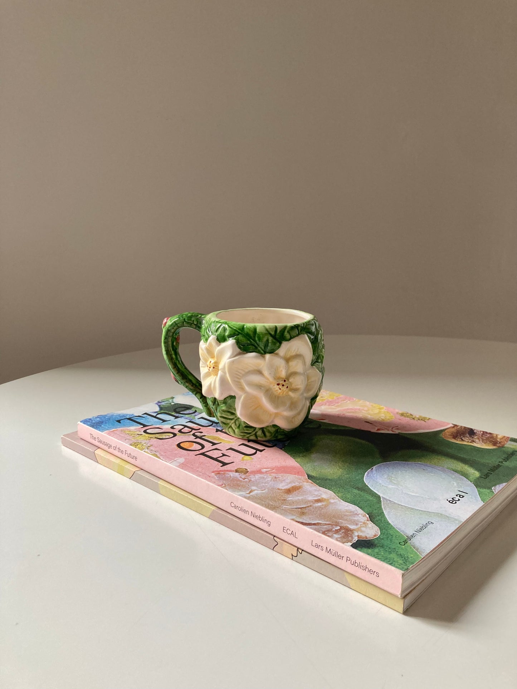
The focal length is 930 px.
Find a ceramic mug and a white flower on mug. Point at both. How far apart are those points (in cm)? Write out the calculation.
Ceramic mug: pixel (252, 368), depth: about 66.8 cm
White flower on mug: pixel (274, 384), depth: about 66.9 cm
Difference in the image plane: about 2.0 cm
Depth difference = 66.9 - 66.8 = 0.1 cm
Straight-line distance = sqrt(difference in the image plane^2 + depth difference^2) = sqrt(2.0^2 + 0.1^2) = 2.0 cm
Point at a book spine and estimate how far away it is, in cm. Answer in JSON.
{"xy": [253, 514], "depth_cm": 59.4}
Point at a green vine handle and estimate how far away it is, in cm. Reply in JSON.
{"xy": [175, 355], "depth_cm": 73.1}
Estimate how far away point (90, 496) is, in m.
0.650
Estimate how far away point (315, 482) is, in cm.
62.1
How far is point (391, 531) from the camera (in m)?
0.561
